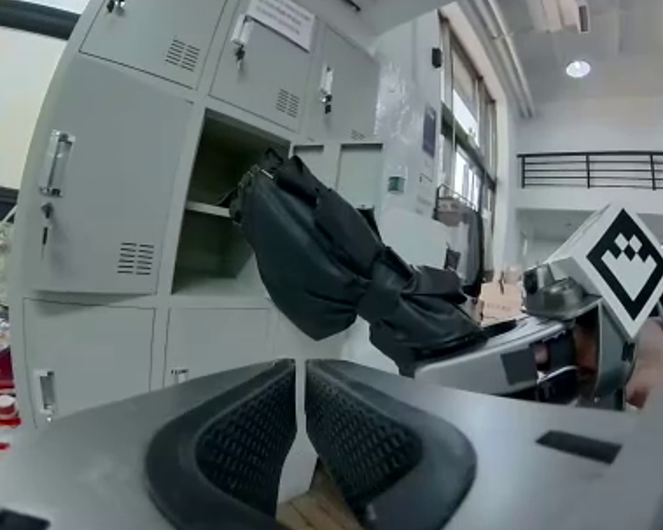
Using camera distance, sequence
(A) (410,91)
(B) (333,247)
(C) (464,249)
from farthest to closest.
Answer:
1. (C) (464,249)
2. (A) (410,91)
3. (B) (333,247)

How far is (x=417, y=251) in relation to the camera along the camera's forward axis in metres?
1.031

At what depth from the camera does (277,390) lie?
0.094 meters

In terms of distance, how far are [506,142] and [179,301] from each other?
638.2cm

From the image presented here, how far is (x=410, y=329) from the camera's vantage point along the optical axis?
0.178m

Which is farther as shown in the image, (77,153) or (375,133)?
(375,133)

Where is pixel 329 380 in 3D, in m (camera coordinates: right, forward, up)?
(0.000, 0.096, -0.043)

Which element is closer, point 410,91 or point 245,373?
point 245,373

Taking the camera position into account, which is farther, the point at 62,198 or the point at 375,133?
the point at 375,133

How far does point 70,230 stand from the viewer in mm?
313

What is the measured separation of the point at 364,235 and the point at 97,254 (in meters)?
0.466

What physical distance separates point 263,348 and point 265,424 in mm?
644

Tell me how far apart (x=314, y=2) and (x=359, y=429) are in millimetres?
1809

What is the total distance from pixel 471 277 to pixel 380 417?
8.492ft

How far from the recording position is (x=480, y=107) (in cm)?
405.9

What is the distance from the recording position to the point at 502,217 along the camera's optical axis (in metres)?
4.817

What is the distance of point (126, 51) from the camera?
320mm

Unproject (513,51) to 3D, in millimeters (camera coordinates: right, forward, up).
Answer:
(3447, 3447, 3658)

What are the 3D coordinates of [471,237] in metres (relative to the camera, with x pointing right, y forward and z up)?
(1.322, 2.385, 0.239)

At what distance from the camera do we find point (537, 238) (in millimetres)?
5042

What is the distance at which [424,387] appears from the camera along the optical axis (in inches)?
3.42

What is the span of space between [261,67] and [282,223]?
599 millimetres

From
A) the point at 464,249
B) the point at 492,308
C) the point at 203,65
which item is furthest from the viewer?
the point at 492,308
